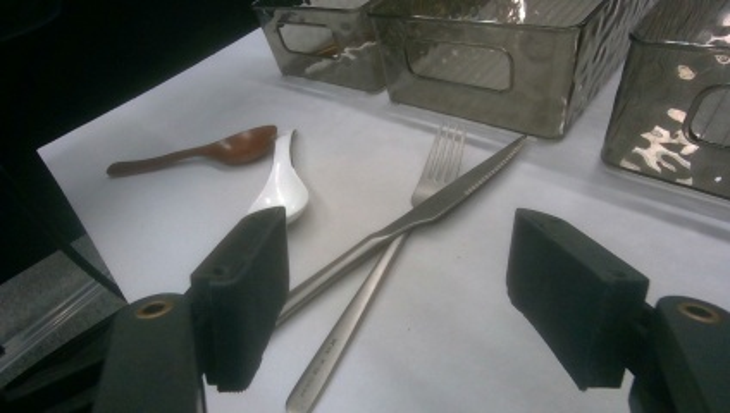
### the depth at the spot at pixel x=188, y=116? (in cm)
41.0 centimetres

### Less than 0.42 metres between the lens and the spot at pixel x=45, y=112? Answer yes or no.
no

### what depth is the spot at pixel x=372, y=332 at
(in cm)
18.7 centimetres

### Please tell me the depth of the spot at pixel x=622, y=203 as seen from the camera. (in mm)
204 millimetres

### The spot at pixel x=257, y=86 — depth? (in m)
0.420 metres

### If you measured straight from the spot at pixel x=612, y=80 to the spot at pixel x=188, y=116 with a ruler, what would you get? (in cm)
40.1 centimetres

